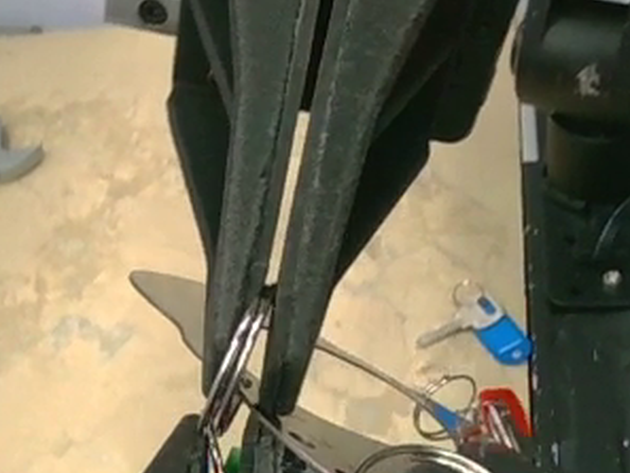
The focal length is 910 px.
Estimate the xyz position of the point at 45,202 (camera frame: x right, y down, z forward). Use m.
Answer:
(-0.197, -0.024, 0.661)

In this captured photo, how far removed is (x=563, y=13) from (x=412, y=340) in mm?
193

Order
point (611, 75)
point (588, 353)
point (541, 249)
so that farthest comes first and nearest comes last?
point (541, 249)
point (588, 353)
point (611, 75)

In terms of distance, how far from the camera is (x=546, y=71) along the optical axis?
0.47m

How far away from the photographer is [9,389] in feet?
1.78

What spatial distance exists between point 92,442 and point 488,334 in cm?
23.1

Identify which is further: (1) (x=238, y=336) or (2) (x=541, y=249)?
(2) (x=541, y=249)

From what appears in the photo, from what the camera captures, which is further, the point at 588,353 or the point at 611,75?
the point at 588,353

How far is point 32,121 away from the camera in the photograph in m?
0.73

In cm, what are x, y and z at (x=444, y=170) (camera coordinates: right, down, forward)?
(8.6, -4.3, 61.7)

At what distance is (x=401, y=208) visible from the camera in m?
0.60

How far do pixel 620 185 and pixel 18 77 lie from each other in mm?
516

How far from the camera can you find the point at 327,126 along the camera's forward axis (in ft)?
0.41

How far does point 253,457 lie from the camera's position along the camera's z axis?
12.1 cm

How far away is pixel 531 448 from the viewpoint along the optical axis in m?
0.46

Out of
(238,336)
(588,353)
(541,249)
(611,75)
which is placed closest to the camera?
(238,336)

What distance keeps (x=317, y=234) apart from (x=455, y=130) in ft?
0.24

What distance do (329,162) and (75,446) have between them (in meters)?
0.42

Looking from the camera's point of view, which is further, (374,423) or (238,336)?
(374,423)

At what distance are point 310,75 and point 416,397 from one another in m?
0.36

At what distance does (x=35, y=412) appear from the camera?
20.73 inches

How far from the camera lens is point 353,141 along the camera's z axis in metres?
0.13

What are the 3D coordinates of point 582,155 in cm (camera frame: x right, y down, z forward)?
(14.9, -4.4, 51.4)
